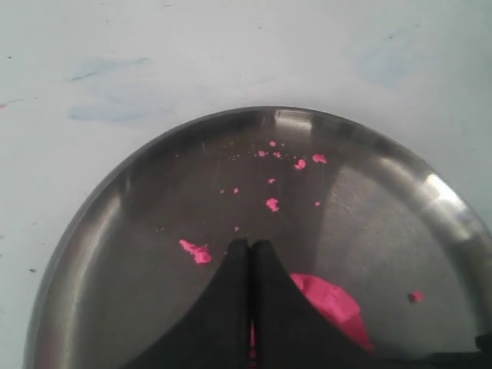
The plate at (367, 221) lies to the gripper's right.
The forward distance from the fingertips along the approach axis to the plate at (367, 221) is 0.112 m.
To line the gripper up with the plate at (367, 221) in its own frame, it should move 0.076 m to the right and 0.044 m down.
